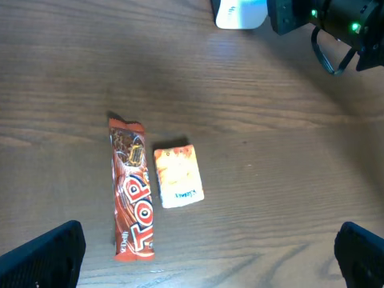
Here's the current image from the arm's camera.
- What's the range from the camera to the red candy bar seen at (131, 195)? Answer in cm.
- 32.1 centimeters.
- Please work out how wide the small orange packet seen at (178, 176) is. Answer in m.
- 0.052 meters.
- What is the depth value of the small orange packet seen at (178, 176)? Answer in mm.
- 333 millimeters.
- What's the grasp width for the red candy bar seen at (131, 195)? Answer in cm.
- 4.4 centimeters.
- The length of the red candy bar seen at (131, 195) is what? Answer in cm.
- 17.8 centimeters.
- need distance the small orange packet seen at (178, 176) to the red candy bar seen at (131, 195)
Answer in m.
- 0.063 meters.
